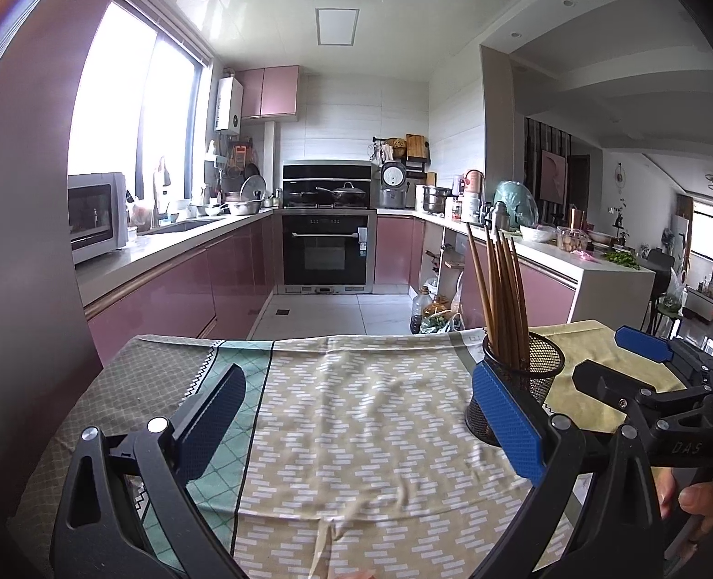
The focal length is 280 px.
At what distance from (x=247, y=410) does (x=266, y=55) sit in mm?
2824

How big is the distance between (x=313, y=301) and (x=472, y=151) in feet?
5.936

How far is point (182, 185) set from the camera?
1921 millimetres

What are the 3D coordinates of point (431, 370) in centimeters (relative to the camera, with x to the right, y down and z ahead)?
(10.2, 11.0, 36.3)

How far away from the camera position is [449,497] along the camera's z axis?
183 millimetres

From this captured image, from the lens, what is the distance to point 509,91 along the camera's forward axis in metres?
1.494

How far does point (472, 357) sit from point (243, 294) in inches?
57.51

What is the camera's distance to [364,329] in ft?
6.585

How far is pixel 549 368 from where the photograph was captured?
0.762ft

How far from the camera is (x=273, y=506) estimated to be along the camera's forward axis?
0.170 m

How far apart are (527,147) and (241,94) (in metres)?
3.417

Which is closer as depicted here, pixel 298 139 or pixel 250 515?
pixel 250 515

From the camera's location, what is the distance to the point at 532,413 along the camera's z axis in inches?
2.65

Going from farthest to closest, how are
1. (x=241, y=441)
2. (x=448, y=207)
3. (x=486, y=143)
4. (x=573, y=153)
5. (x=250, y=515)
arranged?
(x=573, y=153)
(x=448, y=207)
(x=486, y=143)
(x=241, y=441)
(x=250, y=515)

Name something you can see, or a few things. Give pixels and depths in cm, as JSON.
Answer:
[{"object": "oven", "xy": [325, 249], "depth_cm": 249.4}, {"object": "cloth-covered table", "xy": [181, 355], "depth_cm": 35.4}, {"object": "cup", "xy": [537, 383], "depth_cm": 20.0}, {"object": "tiled kitchen floor", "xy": [327, 313], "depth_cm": 223.1}]

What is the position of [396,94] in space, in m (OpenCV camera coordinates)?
(0.434, -2.126, 2.524)

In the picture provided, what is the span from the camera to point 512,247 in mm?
291

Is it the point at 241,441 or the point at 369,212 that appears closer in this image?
the point at 241,441
